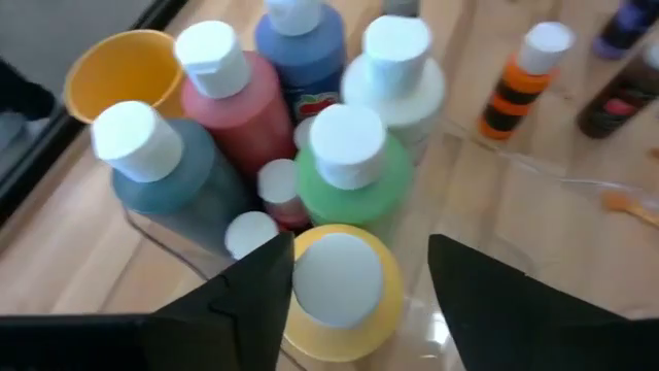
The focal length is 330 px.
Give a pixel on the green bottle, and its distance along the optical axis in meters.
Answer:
(348, 169), 0.115 meters

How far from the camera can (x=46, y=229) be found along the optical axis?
30.0cm

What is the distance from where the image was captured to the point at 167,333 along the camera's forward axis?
4.0 centimetres

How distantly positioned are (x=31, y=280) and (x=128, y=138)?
0.264 meters

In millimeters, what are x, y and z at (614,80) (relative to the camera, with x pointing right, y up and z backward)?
(215, 82, -251)

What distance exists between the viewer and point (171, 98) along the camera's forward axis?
0.217 metres

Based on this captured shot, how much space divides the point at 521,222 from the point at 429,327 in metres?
0.112

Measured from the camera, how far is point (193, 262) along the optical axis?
27.7 cm

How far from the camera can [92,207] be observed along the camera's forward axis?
30.5 centimetres

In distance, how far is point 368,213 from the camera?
130 millimetres

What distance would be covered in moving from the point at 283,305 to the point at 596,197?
0.290 metres

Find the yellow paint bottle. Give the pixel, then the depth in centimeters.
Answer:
(337,283), 9.1 centimeters

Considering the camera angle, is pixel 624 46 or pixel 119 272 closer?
pixel 119 272

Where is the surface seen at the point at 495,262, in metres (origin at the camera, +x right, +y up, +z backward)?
(0.041, -0.019, -0.083)

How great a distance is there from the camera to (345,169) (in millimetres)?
115

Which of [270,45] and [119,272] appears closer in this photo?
[270,45]

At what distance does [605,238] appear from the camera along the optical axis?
0.837 feet

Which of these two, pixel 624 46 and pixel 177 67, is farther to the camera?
pixel 624 46

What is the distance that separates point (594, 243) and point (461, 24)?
0.250 m
